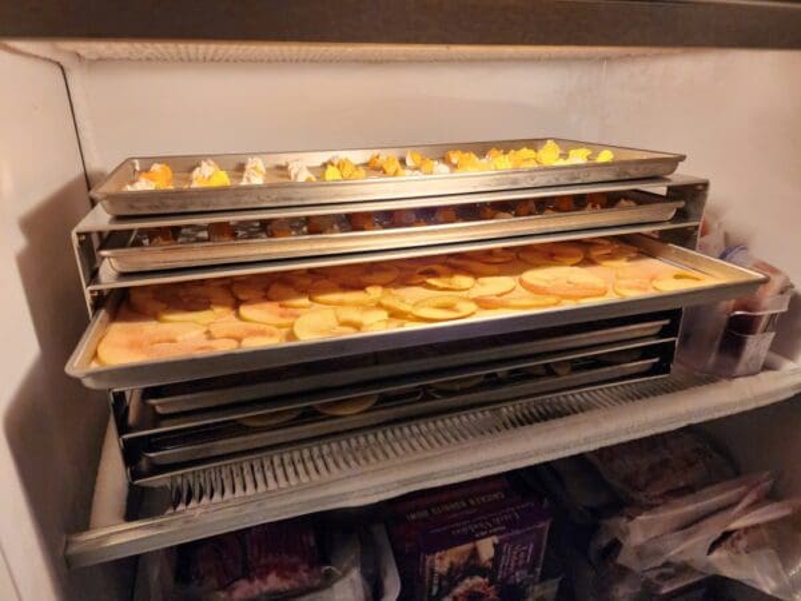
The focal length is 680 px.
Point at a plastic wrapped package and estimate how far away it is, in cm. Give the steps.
Pixel: (661, 466)
Opposite edges: (598, 470), (730, 462)
Span in pixels = √((730 - 598)² + (470 - 462)²) = 132 px
Actual span ≈ 12.0 cm
Distance from the camera = focal length · actual span / span in pixels = 680 · 12.0 / 132 = 61.8 cm
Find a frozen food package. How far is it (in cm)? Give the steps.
Pixel: (684, 509)
Opposite edges: (614, 536), (772, 477)
Span in pixels = √((772 - 614)² + (536 - 477)²) = 169 px
Actual span ≈ 13.8 cm
Distance from the camera = focal length · actual span / span in pixels = 680 · 13.8 / 169 = 55.5 cm
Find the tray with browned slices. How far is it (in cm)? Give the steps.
Pixel: (387, 305)
Opposite edges: (78, 347), (756, 273)
Span in pixels = √((756 - 78)² + (347 - 273)²) = 682 px
Actual span ≈ 44.3 cm
Distance from the camera = focal length · actual span / span in pixels = 680 · 44.3 / 682 = 44.2 cm
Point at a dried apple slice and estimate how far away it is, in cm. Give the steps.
Pixel: (517, 302)
Opposite edges: (475, 302), (560, 301)
Span in pixels = √((560 - 475)² + (302 - 301)²) = 85 px
Actual span ≈ 5.5 cm
Distance from the camera = focal length · actual span / span in pixels = 680 · 5.5 / 85 = 44.0 cm
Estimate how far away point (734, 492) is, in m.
0.561
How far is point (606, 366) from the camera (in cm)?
48.8
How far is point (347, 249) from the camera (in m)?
0.415
